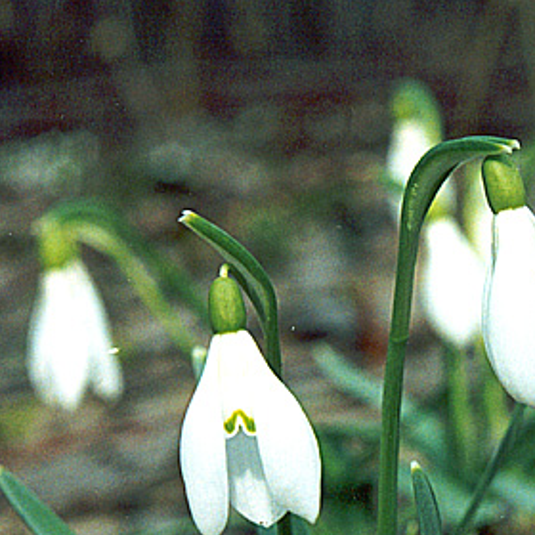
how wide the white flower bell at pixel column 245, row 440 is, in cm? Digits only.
1.4
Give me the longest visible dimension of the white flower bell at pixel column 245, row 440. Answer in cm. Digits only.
2.6
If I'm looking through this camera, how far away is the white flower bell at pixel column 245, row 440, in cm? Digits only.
20.2
